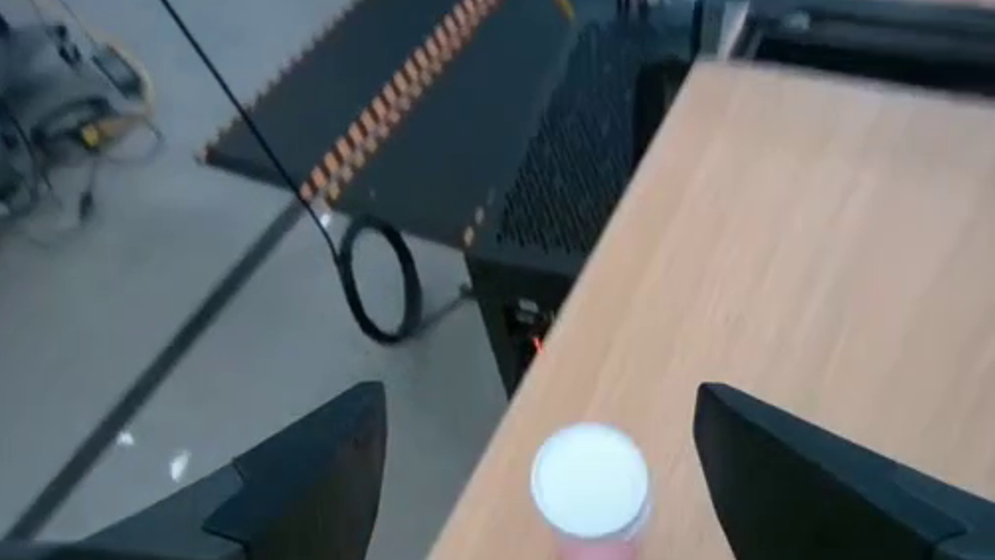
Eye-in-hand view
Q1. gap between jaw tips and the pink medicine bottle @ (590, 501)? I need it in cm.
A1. 4.4

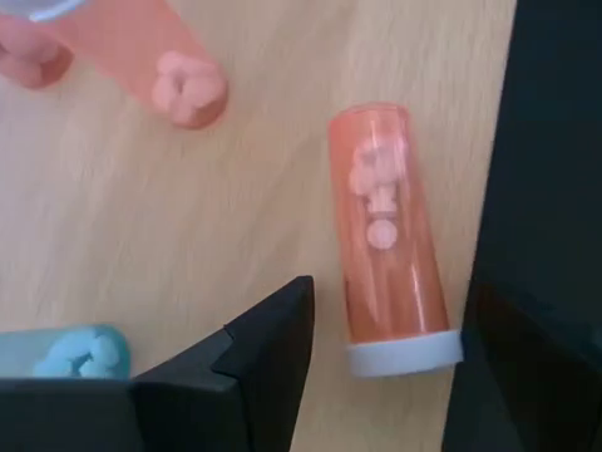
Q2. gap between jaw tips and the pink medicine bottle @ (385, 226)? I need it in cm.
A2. 2.0

